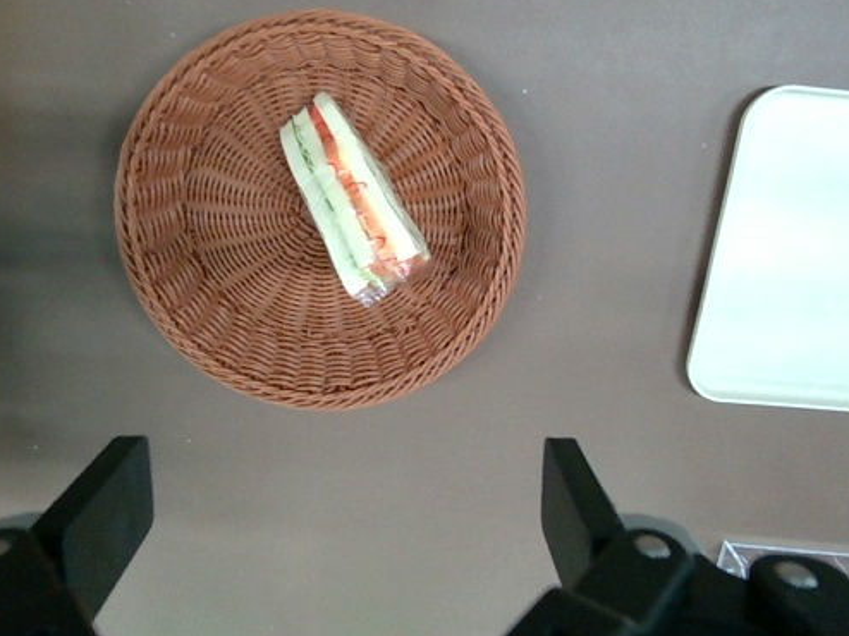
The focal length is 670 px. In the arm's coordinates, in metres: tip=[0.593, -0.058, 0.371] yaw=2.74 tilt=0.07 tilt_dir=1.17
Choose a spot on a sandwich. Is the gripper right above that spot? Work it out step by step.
Sandwich: at (351, 198)
Where the gripper would land: (379, 217)
Offset right in the image ≈ -0.019 m
Offset up in the image ≈ 0.011 m
Image right, in the arm's axes = (cos(yaw), sin(yaw)) = (cos(2.74), sin(2.74)) = (-0.920, 0.391)
Image up, in the arm's axes = (-sin(yaw), cos(yaw)) = (-0.391, -0.920)
Move = offset right × image right + offset up × image up = -0.019 × (-0.920, 0.391) + 0.011 × (-0.391, -0.920) = (0.013, -0.018) m
Target = tip + move = (0.593, -0.058) + (0.013, -0.018) = (0.606, -0.076) m
Distance to move = √(0.013² + (-0.018)²) = 0.022 m
Lined up (within 0.02 m)? 0.022 ≥ 0.02, so no
